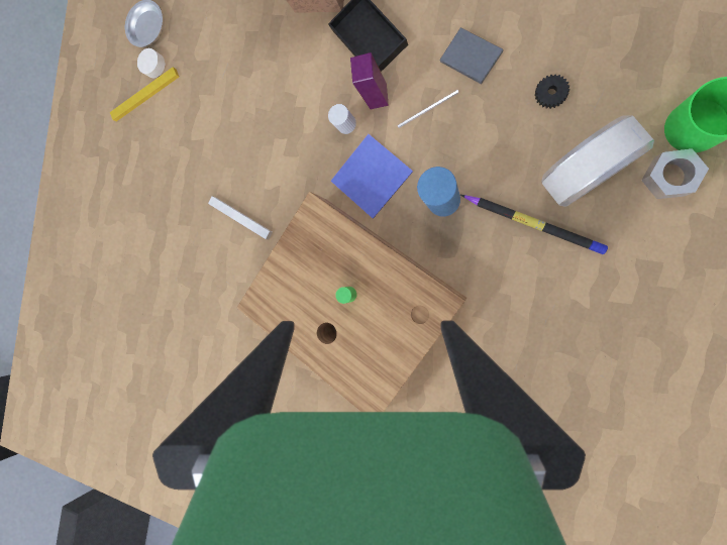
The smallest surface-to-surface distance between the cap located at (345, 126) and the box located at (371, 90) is 20 mm.
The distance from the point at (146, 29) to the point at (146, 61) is 51 mm.
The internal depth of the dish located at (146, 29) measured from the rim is 8 mm.
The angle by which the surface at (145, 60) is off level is 0°.
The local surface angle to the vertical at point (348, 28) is 90°.
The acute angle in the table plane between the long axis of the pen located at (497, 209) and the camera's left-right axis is 24°.
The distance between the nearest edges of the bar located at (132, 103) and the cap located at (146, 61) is 6 mm.
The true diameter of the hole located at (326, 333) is 22 mm.
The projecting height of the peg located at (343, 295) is 19 mm.
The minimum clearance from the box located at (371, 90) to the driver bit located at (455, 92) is 26 mm.
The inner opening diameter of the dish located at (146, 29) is 55 mm.
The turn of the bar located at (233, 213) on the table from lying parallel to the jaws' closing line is 30°.
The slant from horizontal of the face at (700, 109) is 0°.
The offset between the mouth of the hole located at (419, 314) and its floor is 4 mm.
